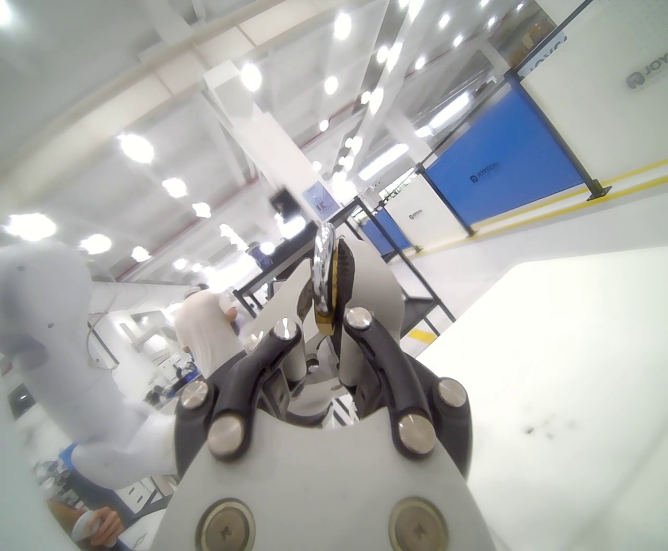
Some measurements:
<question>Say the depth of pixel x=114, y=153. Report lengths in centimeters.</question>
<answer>348.9 centimeters</answer>
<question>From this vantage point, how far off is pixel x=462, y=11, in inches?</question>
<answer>187.1 inches</answer>
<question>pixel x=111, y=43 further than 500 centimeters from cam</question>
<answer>no</answer>
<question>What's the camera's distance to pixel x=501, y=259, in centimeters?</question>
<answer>211.9 centimeters</answer>
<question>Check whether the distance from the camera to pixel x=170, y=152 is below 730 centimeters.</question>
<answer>yes</answer>
